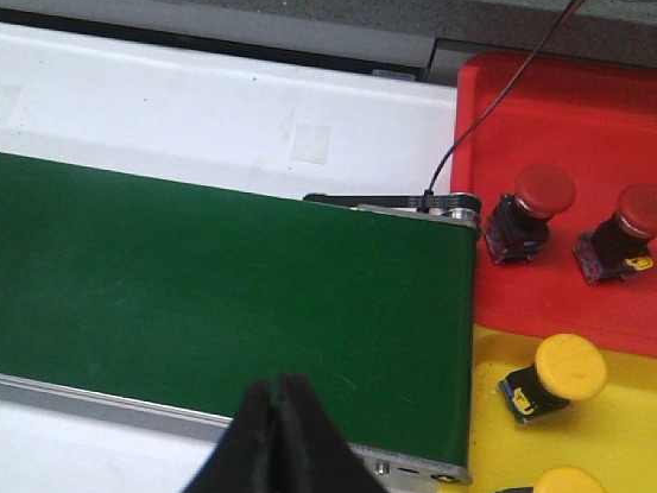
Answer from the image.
> Say the yellow tray @ <605, 435> is blown leftward. Does it drift toward the edge or the middle of the image?
[A] the edge
[B] the middle
B
> If one arm comes in from the left edge of the photo and another from the right, which arm is nearer to the red button @ <544, 189>, right or left?
[A] left
[B] right
B
